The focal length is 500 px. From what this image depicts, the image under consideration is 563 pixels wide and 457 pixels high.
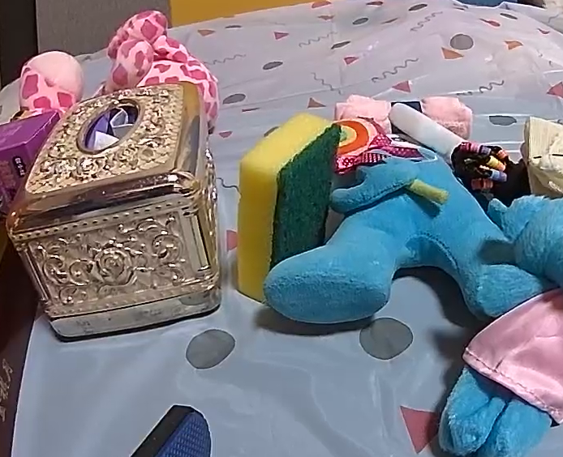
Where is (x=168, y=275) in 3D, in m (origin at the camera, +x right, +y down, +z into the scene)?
(-0.068, 0.026, 0.290)

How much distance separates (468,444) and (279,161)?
0.17m

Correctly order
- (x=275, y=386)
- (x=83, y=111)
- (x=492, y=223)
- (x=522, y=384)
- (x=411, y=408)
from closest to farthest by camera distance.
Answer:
(x=522, y=384), (x=411, y=408), (x=275, y=386), (x=492, y=223), (x=83, y=111)

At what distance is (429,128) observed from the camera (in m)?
0.34

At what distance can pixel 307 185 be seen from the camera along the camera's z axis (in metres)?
0.28

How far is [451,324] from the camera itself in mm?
275

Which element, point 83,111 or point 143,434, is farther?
point 83,111

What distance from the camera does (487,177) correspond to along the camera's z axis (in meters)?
0.30

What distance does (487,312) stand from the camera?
0.22 metres

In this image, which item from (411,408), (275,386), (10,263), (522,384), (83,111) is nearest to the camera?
(522,384)

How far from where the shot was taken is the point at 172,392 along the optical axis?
0.871ft

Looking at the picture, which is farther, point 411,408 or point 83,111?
point 83,111

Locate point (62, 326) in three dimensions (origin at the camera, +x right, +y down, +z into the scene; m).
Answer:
(-0.146, 0.059, 0.298)

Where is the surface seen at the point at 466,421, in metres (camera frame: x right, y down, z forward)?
(0.078, 0.084, 0.193)

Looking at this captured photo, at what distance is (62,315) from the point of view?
294 mm

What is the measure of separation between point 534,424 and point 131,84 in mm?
386

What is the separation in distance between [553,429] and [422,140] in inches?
8.58

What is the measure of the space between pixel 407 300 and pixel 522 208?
96mm

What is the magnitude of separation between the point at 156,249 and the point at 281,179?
0.08 m

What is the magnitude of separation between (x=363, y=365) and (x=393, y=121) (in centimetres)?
18.7

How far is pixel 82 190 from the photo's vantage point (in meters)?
0.26

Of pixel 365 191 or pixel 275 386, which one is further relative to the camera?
pixel 365 191

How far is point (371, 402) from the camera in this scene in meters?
0.24
